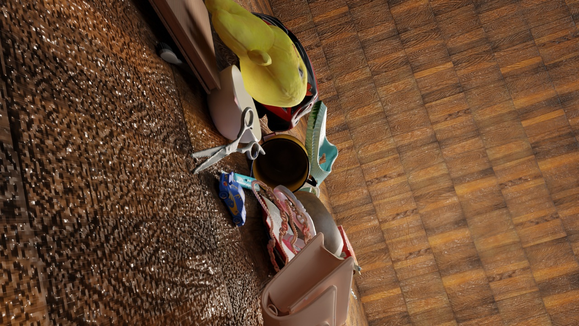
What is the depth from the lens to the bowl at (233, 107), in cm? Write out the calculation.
Opposite edges: (222, 69), (247, 143)
True size across the line of sight: about 11.2 cm
Size in pixels = sqrt((247 - 222)^2 + (143 - 69)^2) = 78 px
Focal length: about 420 px
Distance from the camera = focal length * true size / size in pixels = 420 * 11.2 / 78 = 60.3 cm
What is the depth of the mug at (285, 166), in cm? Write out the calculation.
Opposite edges: (251, 164), (309, 164)
True size across the line of sight: about 10.6 cm
Size in pixels = 309 - 251 = 58 px
Distance from the camera = focal length * true size / size in pixels = 420 * 10.6 / 58 = 76.8 cm
